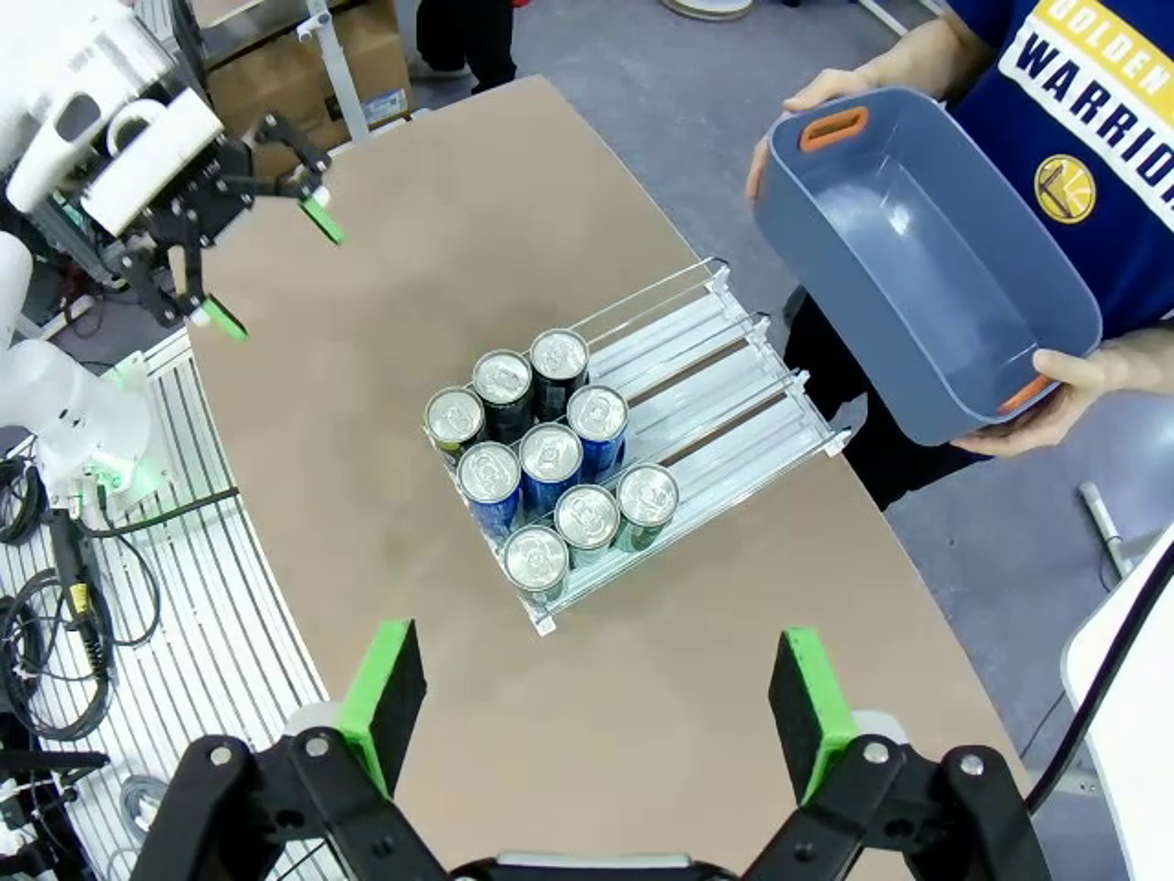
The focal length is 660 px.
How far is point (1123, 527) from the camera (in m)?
1.64
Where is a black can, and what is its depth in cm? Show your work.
Pixel: (560, 349)
Endpoints: (534, 375), (587, 375)
Apparent span = 587 - 534 = 53 px
Actual span ≈ 4.7 cm
Depth = focal length * actual span / apparent span = 660 * 4.7 / 53 = 58.5 cm
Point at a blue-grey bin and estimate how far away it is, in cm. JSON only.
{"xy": [936, 274], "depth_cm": 52.1}
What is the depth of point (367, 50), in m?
1.59
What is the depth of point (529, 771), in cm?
58.2
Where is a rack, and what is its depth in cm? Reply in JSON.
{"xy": [719, 412], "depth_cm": 69.5}
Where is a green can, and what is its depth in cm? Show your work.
Pixel: (646, 494)
Endpoints: (620, 507), (675, 509)
Apparent span = sqrt((675 - 620)^2 + (509 - 507)^2) = 55 px
Actual span ≈ 4.4 cm
Depth = focal length * actual span / apparent span = 660 * 4.4 / 55 = 52.8 cm
